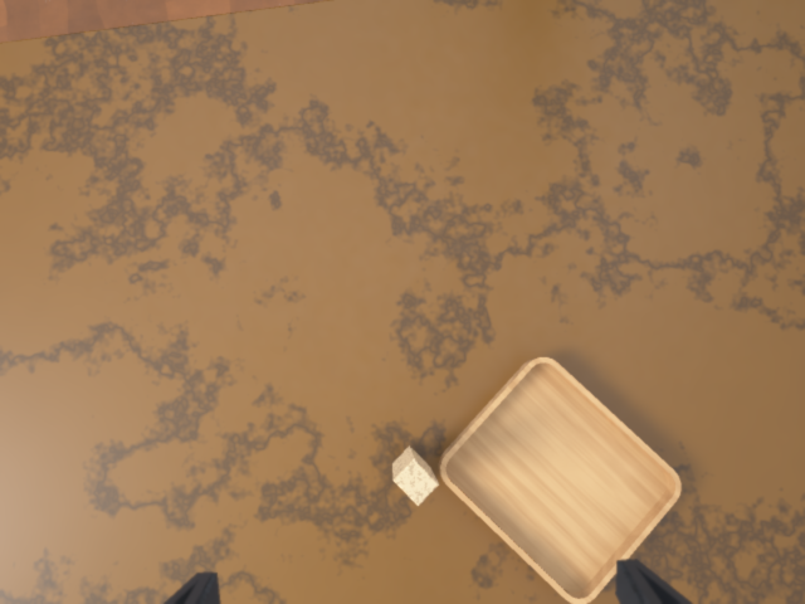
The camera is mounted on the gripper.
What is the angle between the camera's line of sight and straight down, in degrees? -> 8
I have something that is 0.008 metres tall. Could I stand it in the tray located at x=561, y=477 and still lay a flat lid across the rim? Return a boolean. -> True
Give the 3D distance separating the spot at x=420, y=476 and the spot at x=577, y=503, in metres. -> 0.140
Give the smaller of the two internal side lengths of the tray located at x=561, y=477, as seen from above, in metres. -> 0.106
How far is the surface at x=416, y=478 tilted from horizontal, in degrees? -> 0
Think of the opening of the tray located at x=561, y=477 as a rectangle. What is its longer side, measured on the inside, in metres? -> 0.128
